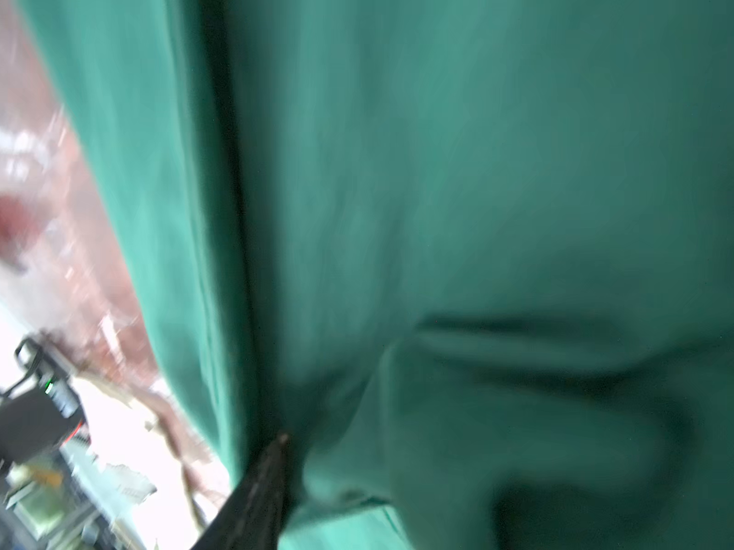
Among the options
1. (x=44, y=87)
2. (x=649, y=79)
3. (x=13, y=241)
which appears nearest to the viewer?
(x=649, y=79)

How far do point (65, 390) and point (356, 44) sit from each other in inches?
17.16

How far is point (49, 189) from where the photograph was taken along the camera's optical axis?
0.540 ft

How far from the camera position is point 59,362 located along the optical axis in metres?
0.321

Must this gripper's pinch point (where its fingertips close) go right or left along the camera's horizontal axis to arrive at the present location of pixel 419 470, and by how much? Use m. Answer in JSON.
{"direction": "right", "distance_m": 0.019}

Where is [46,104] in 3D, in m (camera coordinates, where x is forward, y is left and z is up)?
(0.129, 0.143, 0.071)

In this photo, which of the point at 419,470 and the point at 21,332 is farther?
the point at 21,332

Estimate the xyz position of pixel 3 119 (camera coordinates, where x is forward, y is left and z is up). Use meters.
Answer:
(0.159, 0.202, 0.081)

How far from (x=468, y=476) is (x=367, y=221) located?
55 mm

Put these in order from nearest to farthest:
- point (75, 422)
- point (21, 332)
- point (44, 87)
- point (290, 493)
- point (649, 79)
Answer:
point (649, 79) → point (290, 493) → point (44, 87) → point (75, 422) → point (21, 332)

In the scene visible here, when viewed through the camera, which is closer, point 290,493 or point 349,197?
point 349,197

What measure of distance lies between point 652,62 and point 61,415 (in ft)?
1.538

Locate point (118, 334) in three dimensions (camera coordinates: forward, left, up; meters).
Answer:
(0.199, 0.169, -0.038)

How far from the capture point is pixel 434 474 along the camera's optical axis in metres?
0.070

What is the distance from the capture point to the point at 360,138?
60 mm

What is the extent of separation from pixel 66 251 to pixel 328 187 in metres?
0.224

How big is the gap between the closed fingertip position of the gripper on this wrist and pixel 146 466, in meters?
0.266

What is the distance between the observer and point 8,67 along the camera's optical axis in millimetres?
134

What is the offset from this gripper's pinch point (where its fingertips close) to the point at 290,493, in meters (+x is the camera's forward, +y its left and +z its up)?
(0.006, 0.018, -0.016)

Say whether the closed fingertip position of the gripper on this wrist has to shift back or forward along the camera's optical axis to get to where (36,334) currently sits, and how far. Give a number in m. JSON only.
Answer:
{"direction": "forward", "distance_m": 0.254}

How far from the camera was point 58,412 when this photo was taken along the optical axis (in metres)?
0.300

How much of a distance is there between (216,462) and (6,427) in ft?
0.824

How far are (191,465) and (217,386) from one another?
17.8 cm

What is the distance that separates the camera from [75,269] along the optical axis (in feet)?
0.628

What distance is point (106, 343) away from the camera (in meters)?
0.219

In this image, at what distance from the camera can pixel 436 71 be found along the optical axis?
5.2cm

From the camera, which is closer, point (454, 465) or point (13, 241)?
point (454, 465)
